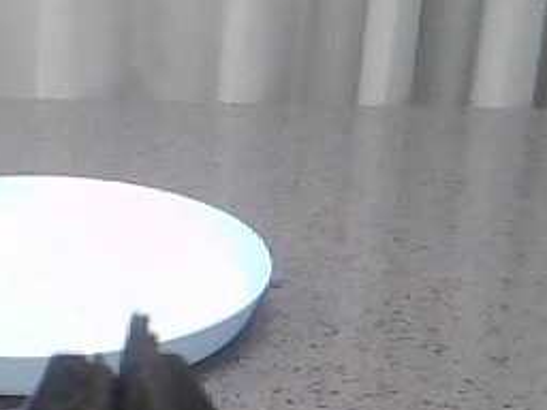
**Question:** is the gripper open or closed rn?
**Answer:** It looks closed or nearly closed, since the dark finger tips at the bottom edge are close together.

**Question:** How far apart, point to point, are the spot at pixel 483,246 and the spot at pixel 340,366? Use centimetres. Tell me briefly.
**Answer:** The distance is about 15.4 centimeters.

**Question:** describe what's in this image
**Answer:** A shallow white dish with a pale blue rim sits on a speckled grey-brown surface, with pale curtain-like folds behind it and dark gripper tips at the bottom edge.

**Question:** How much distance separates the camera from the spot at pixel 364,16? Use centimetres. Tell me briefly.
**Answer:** Looks like 77.2 centimeters.

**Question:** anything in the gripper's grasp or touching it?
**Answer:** Nothing is visibly held in the gripper, though its tips overlap the near rim in view and I can't tell if they're touching it.

